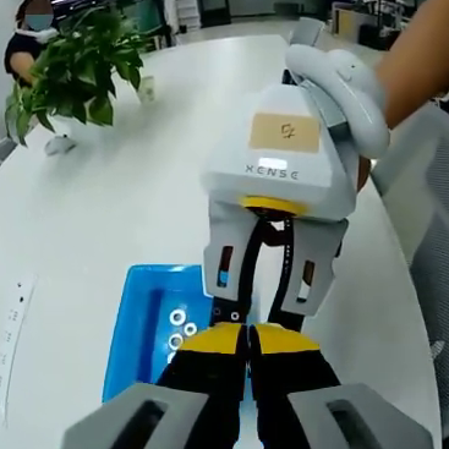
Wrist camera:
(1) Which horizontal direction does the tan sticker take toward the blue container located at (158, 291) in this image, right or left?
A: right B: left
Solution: B
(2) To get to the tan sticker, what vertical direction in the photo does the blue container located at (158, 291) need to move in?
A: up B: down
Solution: A
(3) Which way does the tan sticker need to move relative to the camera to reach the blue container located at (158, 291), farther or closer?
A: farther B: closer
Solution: A
